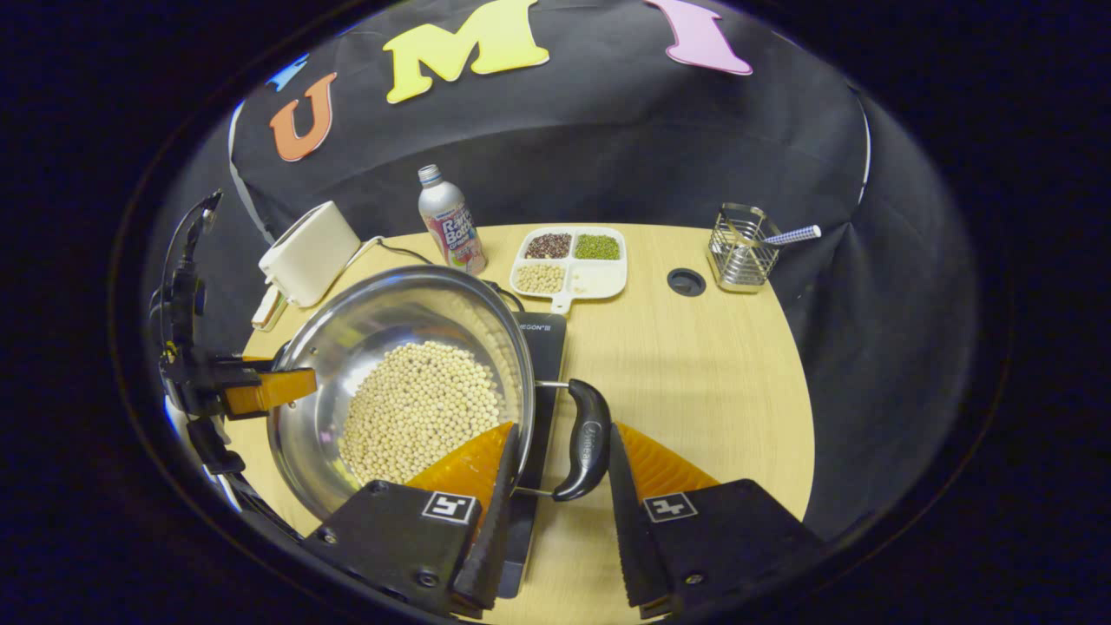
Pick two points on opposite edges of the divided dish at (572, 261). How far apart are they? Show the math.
True size ≈ 15.9 cm
Edges: (511, 269), (627, 269)
Size in pixels = 627 − 511 = 116 px
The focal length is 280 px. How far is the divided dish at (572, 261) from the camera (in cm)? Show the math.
Depth = focal length × true size / size in pixels = 280 × 15.9 / 116 = 38.4 cm
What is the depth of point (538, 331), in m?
0.26
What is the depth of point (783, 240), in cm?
21.4
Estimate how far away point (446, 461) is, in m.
0.10
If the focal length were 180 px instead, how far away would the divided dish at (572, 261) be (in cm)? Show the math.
Depth = focal length × true size / size in pixels = 180 × 15.9 / 116 = 24.7 cm
